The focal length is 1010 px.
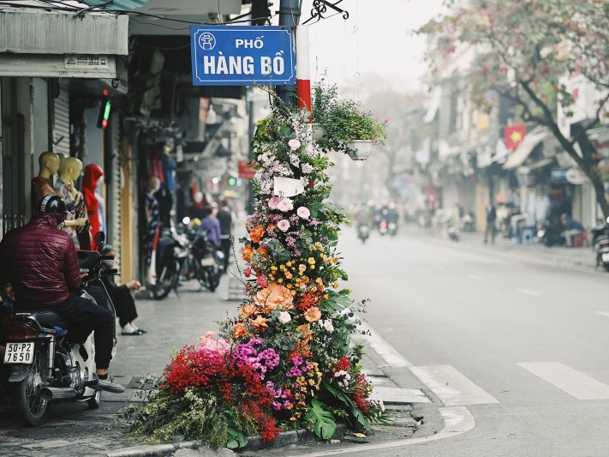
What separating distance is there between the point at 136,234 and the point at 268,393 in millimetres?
14326

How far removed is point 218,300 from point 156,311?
231cm

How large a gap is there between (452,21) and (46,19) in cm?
2144

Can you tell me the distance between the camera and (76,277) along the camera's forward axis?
26.7 ft

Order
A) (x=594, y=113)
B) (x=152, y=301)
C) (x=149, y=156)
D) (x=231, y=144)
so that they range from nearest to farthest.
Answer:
(x=152, y=301) → (x=149, y=156) → (x=594, y=113) → (x=231, y=144)

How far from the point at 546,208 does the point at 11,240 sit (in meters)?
39.7

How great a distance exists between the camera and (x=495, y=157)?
54140 mm

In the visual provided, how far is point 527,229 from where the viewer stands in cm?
4458

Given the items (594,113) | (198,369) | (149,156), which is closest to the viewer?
(198,369)

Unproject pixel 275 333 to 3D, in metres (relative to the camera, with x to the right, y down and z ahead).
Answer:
(-0.22, 0.80, 7.67)

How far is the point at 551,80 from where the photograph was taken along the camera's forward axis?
27.2 meters

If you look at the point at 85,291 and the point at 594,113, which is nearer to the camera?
the point at 85,291

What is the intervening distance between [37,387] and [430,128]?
7287 cm

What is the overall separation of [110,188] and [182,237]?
2570 mm

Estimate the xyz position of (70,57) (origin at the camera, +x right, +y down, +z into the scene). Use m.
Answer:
(-1.78, -1.29, 7.65)

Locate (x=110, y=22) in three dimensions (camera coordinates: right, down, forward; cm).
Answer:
(-148, -157, 771)

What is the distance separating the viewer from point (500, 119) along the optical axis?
56855 millimetres

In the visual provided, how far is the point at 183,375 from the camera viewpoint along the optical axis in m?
7.23

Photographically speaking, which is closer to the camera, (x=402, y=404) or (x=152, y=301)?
(x=402, y=404)

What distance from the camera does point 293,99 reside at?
867cm

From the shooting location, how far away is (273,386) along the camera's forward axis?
747cm

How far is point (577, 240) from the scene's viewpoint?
4004 cm
